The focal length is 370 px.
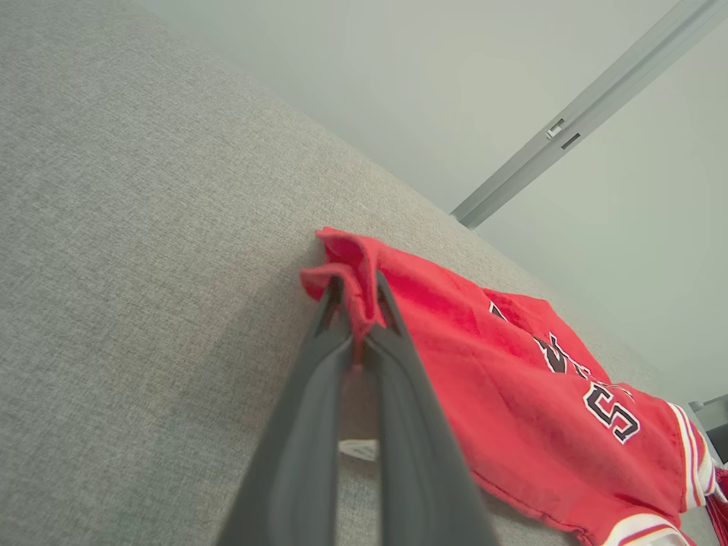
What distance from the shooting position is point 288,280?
0.732 feet

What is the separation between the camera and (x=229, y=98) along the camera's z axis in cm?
30.6

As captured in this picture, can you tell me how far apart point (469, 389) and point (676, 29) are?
68.2 centimetres

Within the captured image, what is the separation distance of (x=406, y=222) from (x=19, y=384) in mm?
297

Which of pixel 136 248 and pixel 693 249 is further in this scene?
pixel 693 249

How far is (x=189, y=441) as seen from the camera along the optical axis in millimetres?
150

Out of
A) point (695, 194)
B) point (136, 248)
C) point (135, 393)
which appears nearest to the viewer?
point (135, 393)

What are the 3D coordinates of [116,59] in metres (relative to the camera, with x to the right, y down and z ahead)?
(-0.181, -0.156, 0.251)

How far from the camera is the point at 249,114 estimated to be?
0.31m

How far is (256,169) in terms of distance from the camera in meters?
0.27

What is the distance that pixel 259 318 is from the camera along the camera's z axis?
19.8cm

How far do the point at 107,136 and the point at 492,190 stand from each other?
2.243ft

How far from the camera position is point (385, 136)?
0.69 metres

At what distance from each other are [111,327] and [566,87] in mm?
712

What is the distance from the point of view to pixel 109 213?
18.0 cm

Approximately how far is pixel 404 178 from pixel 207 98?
1.650ft

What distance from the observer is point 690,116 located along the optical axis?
62.0cm

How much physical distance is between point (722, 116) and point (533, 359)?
2.268ft

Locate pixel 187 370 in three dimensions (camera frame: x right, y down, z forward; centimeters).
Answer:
(-7.9, 4.4, 16.3)

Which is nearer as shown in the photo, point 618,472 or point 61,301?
point 61,301

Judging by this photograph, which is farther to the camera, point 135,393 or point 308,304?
point 308,304

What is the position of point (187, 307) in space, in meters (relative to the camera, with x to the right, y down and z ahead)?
(-0.087, 0.017, 0.178)

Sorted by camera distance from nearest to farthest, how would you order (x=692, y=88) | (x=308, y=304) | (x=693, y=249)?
1. (x=308, y=304)
2. (x=692, y=88)
3. (x=693, y=249)
